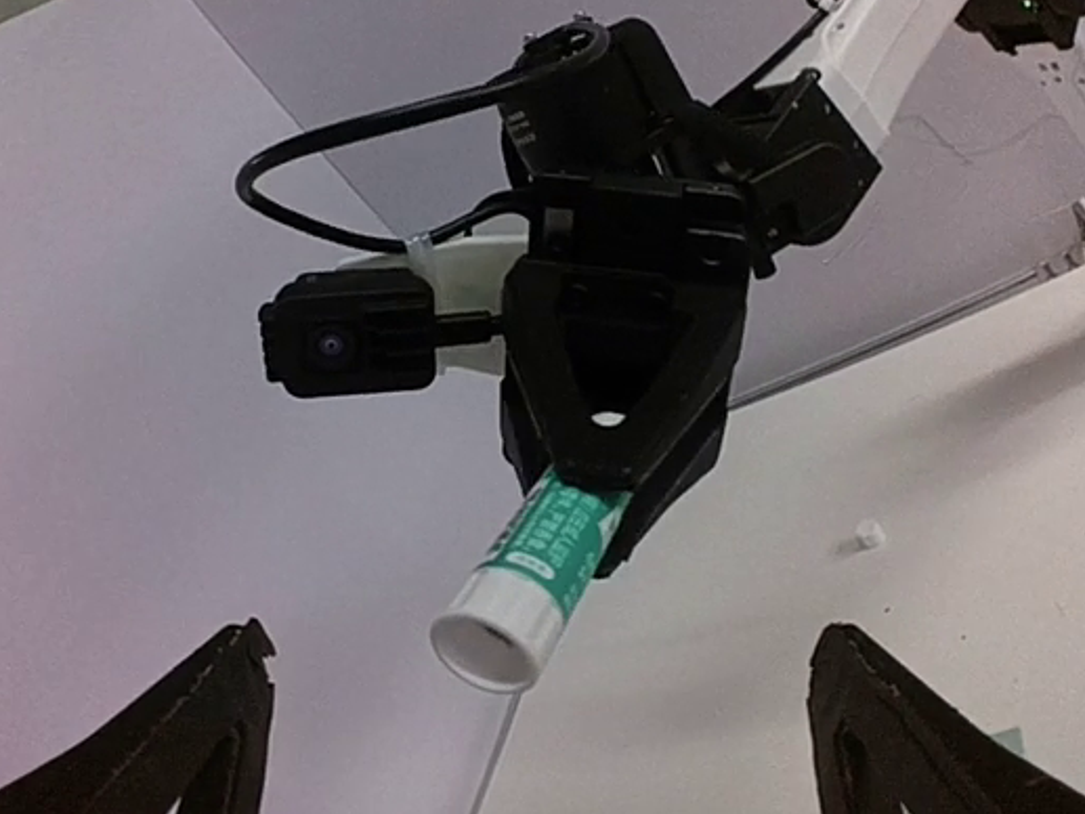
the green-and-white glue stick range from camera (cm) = 10.3
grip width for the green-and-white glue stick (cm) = 1.7
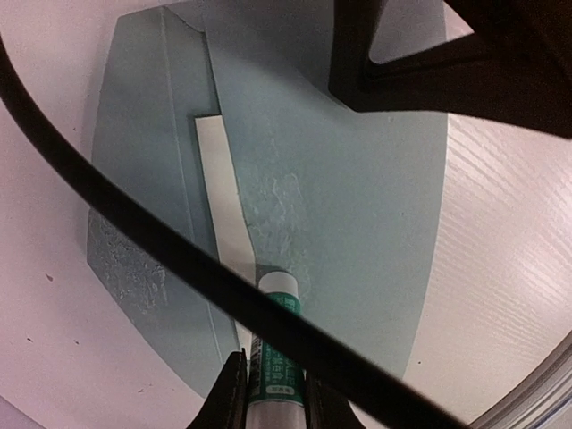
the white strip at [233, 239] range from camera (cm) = 13.1
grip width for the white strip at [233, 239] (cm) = 1.3
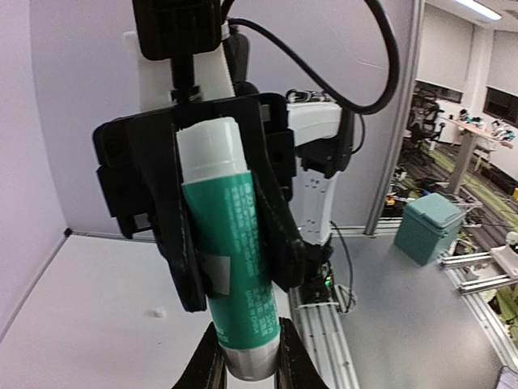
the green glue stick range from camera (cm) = 6.8
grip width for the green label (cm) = 1.6
